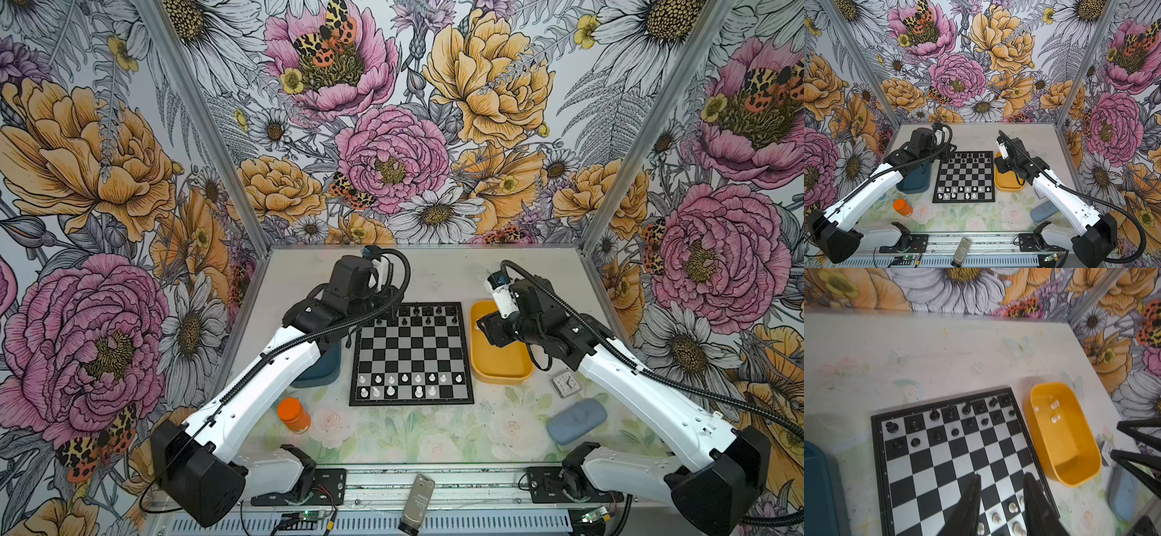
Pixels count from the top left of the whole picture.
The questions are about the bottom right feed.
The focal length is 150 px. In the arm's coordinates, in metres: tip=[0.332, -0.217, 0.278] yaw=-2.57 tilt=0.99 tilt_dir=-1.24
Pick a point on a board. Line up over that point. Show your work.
Board: at (942, 472)
Spot straight below the gripper: (958, 482)
Error right in the image ~ -0.032 m
Error up in the image ~ 0.016 m
Image right, in the arm's axes = (cos(yaw), sin(yaw)) = (cos(-2.57), sin(-2.57)) = (-0.841, -0.541)
Image up, in the arm's axes = (-sin(yaw), cos(yaw)) = (0.541, -0.841)
Move = error right * image right + error up * image up = -0.032 * (-0.841, -0.541) + 0.016 * (0.541, -0.841) = (0.036, 0.004) m
New position = tip + move = (0.332, -0.217) + (0.036, 0.004) = (0.368, -0.213) m
Distance to move = sqrt(0.036**2 + 0.004**2) = 0.036 m
Already lined up (within 0.02 m)? 0.036 >= 0.02, so no
